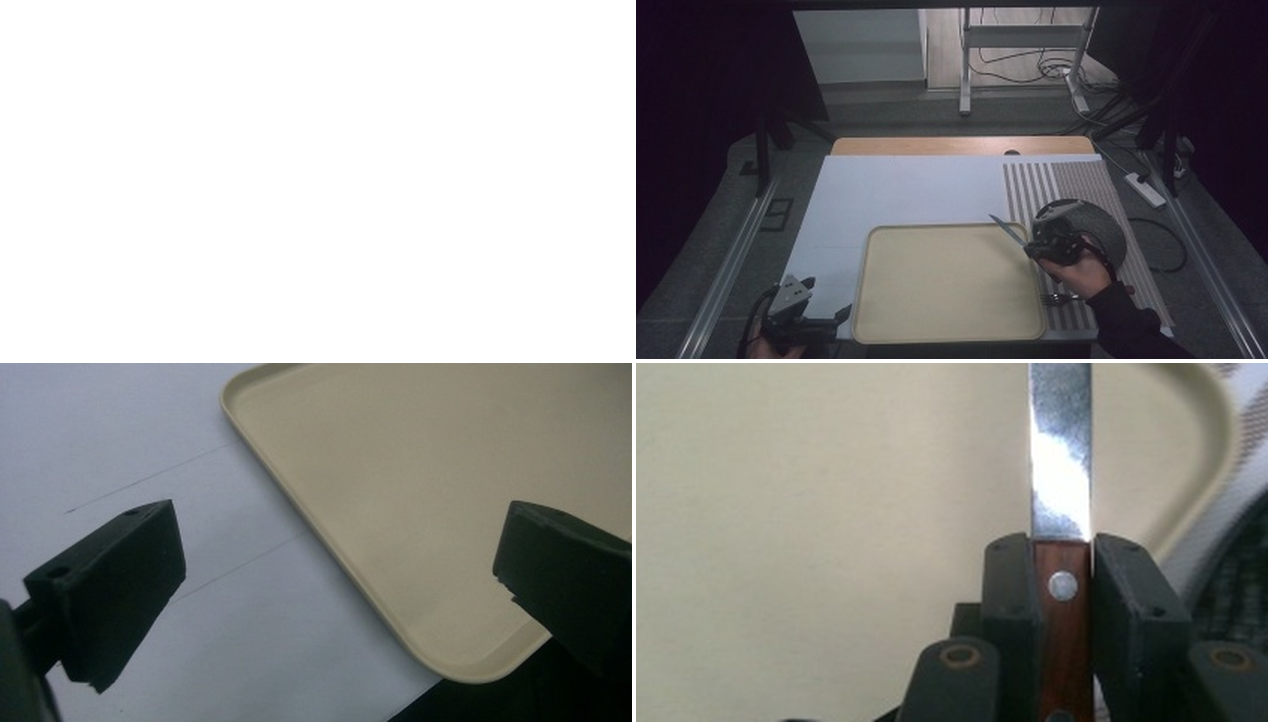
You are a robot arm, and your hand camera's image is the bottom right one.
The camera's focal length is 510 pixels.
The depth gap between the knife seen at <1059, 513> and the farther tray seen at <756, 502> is 91 mm.
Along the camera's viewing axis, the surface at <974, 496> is 170 mm out.
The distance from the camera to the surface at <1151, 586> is 79 mm.
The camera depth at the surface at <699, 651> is 175 mm.
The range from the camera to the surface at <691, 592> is 182 mm.
